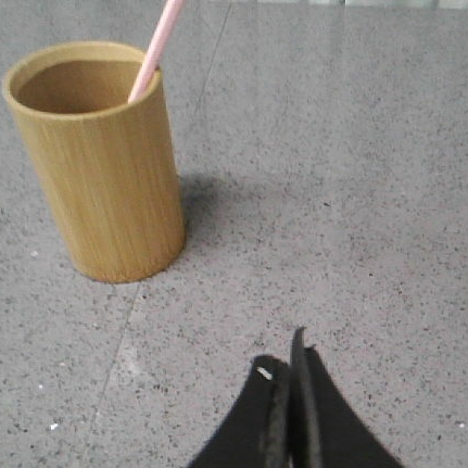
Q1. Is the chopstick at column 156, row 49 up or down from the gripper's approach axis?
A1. Up.

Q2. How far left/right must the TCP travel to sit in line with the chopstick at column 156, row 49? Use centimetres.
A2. 7.0 centimetres left.

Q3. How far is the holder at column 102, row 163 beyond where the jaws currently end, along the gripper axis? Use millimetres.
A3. About 187 millimetres.

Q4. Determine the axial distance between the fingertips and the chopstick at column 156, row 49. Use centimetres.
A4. About 21.1 centimetres.

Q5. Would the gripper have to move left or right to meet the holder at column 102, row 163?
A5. Left.

